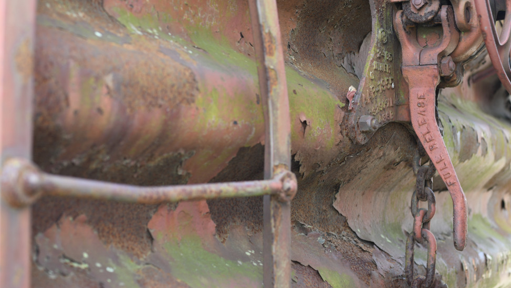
Prompt: Estimate the actual length of the brake lever. Measure in mm.
Response: 312 millimetres

